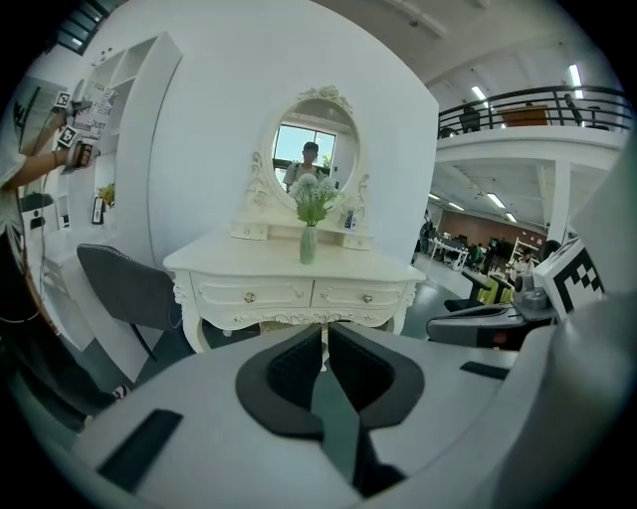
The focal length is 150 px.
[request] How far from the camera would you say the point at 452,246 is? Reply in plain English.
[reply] Relative to the camera, the point at 452,246 sits at a depth of 431.3 cm.
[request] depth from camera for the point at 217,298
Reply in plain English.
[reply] Seen from the camera, the point at 217,298 lies at a depth of 39.8 cm.
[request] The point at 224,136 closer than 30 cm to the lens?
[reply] No.
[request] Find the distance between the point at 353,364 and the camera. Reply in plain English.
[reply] The distance between the lens and the point at 353,364 is 7.7 cm.
